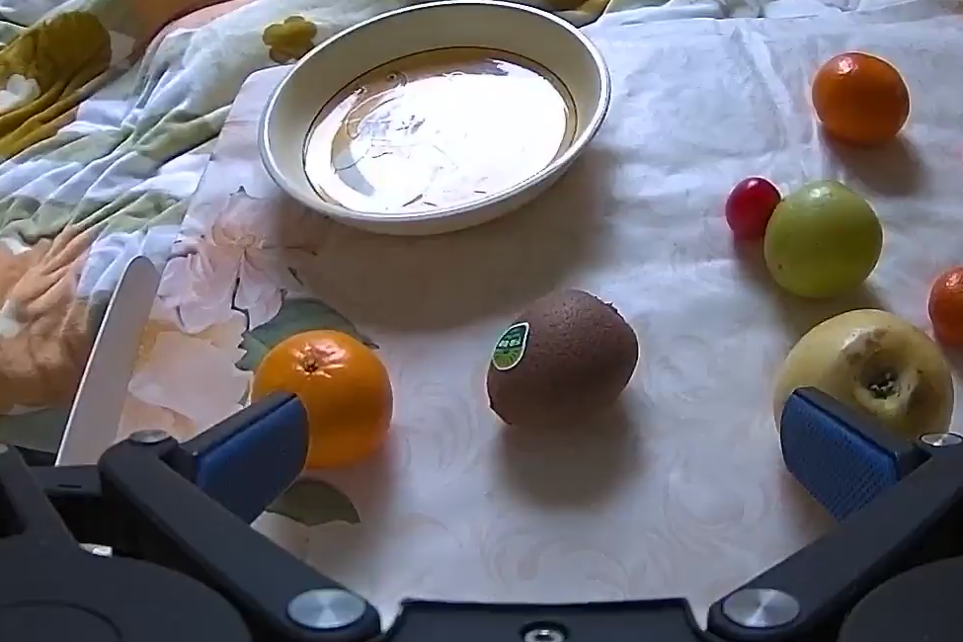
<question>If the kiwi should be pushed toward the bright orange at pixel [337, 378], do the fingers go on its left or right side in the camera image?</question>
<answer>right</answer>
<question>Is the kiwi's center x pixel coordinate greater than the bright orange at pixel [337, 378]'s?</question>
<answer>yes</answer>
